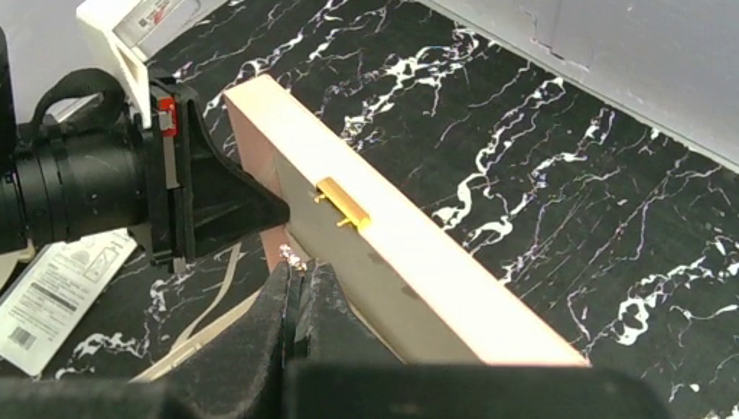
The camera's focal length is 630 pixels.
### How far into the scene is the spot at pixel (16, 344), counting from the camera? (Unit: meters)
0.523 meters from the camera.

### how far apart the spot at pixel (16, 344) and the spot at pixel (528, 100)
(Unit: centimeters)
Estimated: 52.5 centimeters.

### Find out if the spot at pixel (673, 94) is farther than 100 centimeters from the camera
no

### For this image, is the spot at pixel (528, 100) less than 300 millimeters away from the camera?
no

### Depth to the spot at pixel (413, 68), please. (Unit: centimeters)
Roughly 66.4 centimeters.

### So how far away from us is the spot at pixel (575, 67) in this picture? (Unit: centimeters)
About 64.0 centimeters.

